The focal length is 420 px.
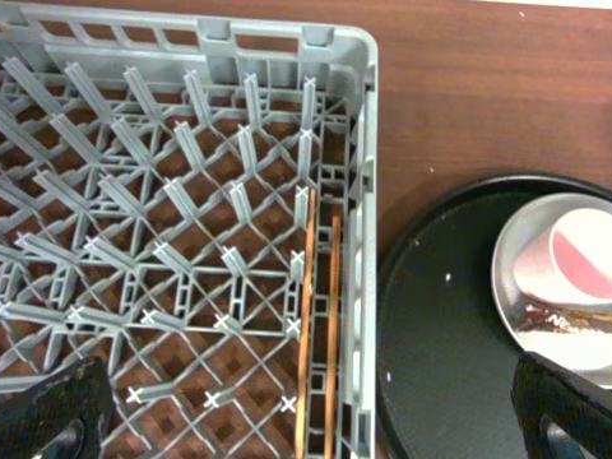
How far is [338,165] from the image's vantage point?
1.412ft

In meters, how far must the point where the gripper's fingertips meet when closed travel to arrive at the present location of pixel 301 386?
0.272

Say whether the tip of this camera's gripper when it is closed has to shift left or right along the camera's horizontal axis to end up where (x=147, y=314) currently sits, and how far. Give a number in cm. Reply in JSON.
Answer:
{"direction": "left", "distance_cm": 13.3}

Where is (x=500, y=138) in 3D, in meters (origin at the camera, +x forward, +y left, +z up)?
(0.465, -0.221, 0.104)

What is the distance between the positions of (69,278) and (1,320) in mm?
67

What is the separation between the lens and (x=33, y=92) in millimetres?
406

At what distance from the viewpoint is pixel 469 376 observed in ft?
1.245

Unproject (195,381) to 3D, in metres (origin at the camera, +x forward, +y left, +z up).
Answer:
(0.368, 0.098, -0.135)

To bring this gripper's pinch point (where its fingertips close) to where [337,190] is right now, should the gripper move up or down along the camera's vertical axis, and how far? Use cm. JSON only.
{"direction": "up", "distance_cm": 7.3}

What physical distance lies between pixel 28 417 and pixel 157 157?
0.388m

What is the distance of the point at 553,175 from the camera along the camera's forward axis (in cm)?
42.4

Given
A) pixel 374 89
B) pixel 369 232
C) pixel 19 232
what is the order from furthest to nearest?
pixel 19 232, pixel 374 89, pixel 369 232

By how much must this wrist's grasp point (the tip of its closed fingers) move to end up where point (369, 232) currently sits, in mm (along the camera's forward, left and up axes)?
(222, -47, 31)

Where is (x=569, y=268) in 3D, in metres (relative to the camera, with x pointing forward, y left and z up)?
(0.338, -0.219, -0.032)

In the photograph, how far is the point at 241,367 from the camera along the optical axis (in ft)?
1.224

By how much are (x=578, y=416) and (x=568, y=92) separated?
1.749ft

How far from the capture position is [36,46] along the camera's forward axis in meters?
0.421

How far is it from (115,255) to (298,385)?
19.3 cm

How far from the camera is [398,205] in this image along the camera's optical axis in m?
0.434

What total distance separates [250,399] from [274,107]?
29.8 cm

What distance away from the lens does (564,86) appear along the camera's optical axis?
0.491 metres

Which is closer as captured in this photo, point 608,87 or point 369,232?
point 369,232

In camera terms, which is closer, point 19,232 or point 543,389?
point 543,389

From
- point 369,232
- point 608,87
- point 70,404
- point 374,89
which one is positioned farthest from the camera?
point 608,87

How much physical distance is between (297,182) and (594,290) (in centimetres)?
27.5

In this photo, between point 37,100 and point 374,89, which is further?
point 37,100

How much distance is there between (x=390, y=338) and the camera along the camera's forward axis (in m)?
0.387
